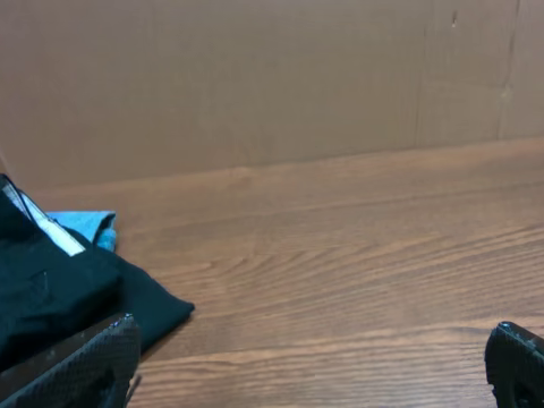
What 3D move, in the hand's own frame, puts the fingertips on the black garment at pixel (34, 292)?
left by 206mm, down by 102mm, forward by 140mm
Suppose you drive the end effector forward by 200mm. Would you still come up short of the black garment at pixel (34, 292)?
no
